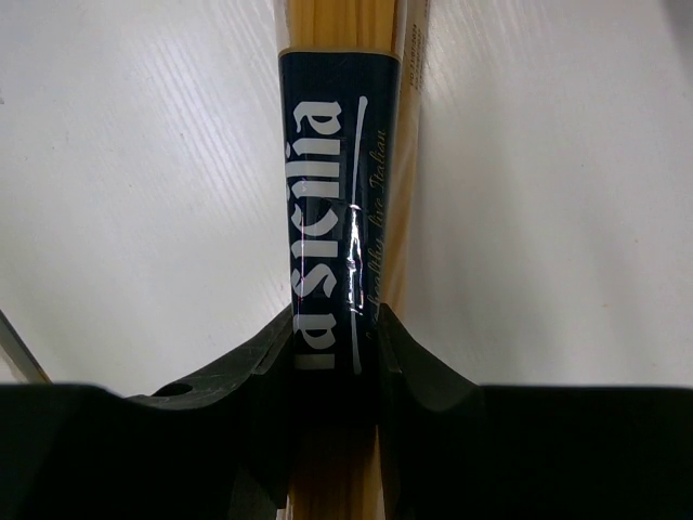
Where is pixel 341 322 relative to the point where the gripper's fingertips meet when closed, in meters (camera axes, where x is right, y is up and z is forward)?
(0.002, 0.001, -0.031)

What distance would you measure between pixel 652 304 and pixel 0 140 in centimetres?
34.9

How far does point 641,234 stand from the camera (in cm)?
19.9

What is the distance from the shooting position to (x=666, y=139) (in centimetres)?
18.6

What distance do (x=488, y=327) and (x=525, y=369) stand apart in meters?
0.032

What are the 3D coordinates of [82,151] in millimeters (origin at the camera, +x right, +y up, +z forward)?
(-144, 56, 221)

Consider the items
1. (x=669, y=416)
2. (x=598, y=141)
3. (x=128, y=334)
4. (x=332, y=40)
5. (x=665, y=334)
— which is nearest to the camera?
(x=669, y=416)

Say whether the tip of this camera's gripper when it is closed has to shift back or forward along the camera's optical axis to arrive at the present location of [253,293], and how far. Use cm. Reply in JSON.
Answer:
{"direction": "forward", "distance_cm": 8.5}

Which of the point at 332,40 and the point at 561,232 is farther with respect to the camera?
the point at 561,232

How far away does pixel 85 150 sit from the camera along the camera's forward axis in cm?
22.1

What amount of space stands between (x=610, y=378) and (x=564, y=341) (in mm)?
33

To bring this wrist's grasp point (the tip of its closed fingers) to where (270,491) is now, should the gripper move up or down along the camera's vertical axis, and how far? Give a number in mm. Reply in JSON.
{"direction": "down", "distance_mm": 28}

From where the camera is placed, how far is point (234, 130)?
0.684ft

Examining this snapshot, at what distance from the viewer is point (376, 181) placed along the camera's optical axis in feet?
0.416

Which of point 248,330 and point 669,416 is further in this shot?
point 248,330

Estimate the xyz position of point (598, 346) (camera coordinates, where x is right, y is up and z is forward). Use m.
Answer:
(0.125, -0.046, 0.218)

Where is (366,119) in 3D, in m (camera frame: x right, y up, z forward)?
(0.003, 0.041, 0.127)

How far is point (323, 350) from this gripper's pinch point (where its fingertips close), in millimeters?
31

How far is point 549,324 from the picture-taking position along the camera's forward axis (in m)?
0.218

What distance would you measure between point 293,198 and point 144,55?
0.141 m

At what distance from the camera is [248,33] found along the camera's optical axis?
194 millimetres

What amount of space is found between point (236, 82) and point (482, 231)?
138mm

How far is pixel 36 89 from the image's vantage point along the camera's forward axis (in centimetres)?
21.5

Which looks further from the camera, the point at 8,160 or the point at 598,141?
the point at 8,160

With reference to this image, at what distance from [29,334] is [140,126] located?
156mm

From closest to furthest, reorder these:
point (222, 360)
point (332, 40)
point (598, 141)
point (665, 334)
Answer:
point (222, 360) → point (332, 40) → point (598, 141) → point (665, 334)

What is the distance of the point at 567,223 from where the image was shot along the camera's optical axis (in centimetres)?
20.2
